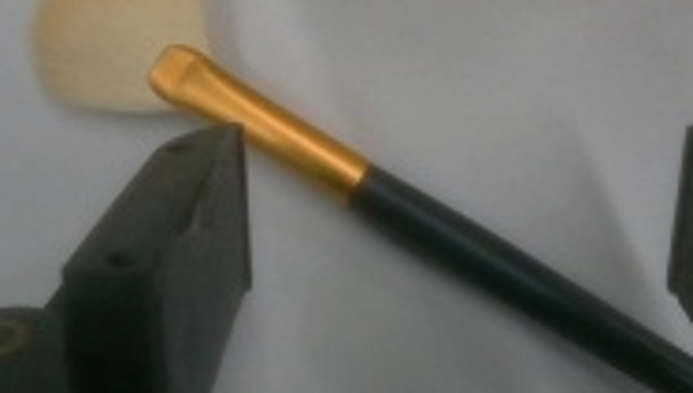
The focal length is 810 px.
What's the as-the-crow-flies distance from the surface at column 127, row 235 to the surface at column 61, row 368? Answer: About 14mm, straight-line.
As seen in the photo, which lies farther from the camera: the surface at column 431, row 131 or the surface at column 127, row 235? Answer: The surface at column 431, row 131 lies farther out.
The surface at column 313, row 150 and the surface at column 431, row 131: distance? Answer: Roughly 19mm.
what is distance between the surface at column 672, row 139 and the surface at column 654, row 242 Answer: Roughly 17mm in a straight line.
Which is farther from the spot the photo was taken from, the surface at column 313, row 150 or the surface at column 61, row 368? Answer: Farther: the surface at column 313, row 150
